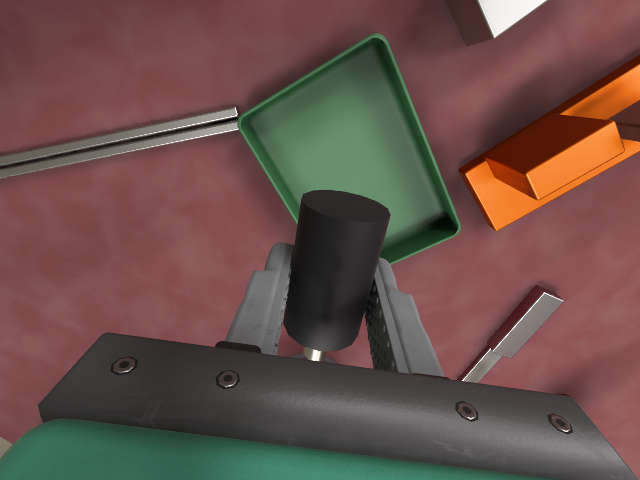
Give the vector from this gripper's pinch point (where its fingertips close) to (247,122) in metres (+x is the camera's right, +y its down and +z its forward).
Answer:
(-0.067, -0.115, 0.122)

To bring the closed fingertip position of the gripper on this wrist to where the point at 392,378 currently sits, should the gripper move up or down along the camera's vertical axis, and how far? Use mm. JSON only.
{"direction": "down", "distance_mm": 18}

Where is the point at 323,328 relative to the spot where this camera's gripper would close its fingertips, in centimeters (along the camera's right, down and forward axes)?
(-0.3, 2.2, -2.9)

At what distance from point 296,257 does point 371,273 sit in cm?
3.1

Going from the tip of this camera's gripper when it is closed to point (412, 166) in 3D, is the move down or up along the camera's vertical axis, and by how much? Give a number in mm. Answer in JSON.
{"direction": "up", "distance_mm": 82}

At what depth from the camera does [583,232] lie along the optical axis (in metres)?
0.33

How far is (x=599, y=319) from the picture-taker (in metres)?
0.38

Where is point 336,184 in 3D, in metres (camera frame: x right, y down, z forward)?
(0.016, -0.053, 0.315)

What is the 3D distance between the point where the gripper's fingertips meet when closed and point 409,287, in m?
0.23

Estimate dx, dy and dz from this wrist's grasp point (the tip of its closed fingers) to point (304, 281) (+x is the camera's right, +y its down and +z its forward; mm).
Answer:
(-10, 3, -33)

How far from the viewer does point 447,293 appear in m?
0.37

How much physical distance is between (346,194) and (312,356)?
78 millimetres

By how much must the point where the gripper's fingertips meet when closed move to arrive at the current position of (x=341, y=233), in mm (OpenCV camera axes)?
(3, -16, -47)

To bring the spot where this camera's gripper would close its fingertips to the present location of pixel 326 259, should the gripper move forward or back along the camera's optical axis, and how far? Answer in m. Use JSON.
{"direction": "back", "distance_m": 0.041}

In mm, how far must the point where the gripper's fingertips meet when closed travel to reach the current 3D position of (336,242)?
47

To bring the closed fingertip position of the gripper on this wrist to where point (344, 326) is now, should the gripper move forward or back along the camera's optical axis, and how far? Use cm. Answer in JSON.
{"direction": "back", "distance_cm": 2.8}

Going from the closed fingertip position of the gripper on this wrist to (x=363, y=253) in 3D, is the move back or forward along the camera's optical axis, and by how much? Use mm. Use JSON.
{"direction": "back", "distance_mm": 41}

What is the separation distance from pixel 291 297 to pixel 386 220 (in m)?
0.05

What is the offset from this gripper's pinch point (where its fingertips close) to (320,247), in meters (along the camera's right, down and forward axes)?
(-0.004, -0.011, -0.043)

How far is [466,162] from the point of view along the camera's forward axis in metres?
0.31
